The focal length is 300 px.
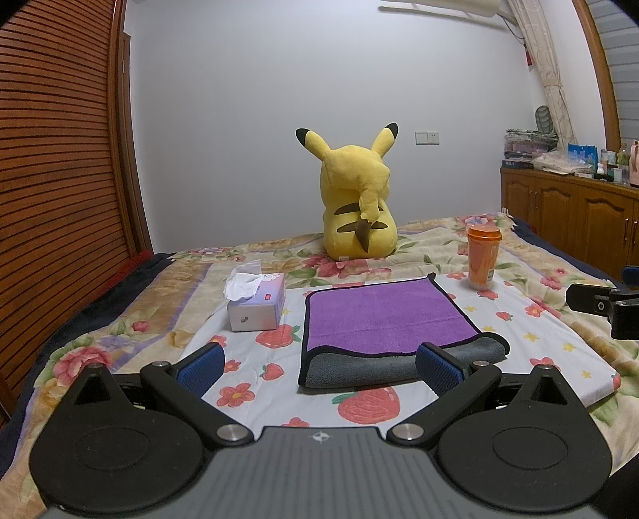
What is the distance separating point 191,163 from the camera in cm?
170.6

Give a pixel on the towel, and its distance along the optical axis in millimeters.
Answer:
[383, 315], 536 millimeters

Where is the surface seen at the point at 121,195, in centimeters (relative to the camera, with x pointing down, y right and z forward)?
(-27.4, -68.5, 81.6)

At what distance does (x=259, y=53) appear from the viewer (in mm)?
1473

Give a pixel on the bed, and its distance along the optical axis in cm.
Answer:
(551, 276), 64.8 cm

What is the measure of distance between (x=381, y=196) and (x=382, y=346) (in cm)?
60.6

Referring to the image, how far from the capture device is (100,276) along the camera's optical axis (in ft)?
2.277

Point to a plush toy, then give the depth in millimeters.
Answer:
[358, 212], 867 millimeters

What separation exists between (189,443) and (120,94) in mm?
1168

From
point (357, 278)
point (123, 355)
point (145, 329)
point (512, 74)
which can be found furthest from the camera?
point (512, 74)

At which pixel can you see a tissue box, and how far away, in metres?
[258, 304], 0.517 metres

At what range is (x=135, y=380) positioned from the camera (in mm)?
85

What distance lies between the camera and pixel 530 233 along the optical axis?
0.992 metres

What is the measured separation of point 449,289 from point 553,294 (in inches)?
10.67

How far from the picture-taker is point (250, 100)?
159.1cm

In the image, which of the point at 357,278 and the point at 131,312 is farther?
the point at 357,278

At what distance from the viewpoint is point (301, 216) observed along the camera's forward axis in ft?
6.157

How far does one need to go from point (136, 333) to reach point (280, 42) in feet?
6.119

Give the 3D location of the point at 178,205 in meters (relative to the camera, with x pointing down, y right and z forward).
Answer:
(-0.475, -0.968, 1.801)

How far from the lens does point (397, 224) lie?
193.3cm

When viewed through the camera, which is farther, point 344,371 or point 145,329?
point 145,329
